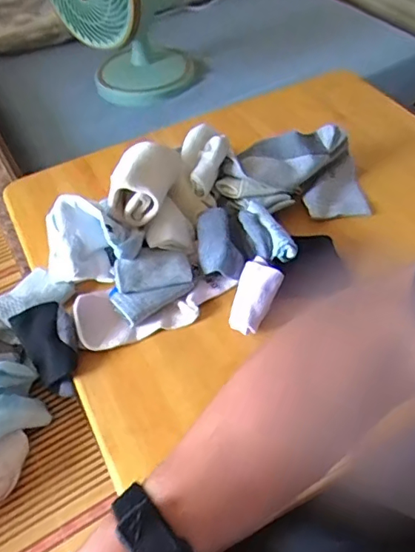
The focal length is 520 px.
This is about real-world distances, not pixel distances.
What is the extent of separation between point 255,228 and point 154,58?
71.1 cm

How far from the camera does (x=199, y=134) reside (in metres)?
0.634

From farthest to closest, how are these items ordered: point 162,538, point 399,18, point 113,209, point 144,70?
point 399,18, point 144,70, point 113,209, point 162,538

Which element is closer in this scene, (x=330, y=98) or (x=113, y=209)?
(x=113, y=209)

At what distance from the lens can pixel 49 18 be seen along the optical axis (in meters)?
1.165

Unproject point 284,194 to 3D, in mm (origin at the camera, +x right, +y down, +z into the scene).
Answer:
(94, -99, 631)

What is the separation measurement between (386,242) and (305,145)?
0.158 m

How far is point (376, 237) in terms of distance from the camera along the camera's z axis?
616 millimetres

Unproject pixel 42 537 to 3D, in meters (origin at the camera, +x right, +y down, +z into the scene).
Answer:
(-0.148, 0.236, 0.470)

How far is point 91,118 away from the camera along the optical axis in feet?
3.719

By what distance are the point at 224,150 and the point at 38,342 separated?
30.6 cm

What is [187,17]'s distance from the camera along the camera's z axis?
147.6 centimetres

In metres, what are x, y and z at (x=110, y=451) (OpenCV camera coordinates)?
(-0.088, 0.160, 0.475)

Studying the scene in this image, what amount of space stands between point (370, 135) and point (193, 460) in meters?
0.598

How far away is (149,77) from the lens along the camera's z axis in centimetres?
109.0

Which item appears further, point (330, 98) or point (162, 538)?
point (330, 98)

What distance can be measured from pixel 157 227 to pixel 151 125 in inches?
22.35

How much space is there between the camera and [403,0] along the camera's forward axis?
1302mm

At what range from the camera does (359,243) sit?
60.1cm

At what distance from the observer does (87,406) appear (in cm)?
51.1

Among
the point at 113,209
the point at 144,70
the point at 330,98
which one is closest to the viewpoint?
the point at 113,209

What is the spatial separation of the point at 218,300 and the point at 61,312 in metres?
0.167
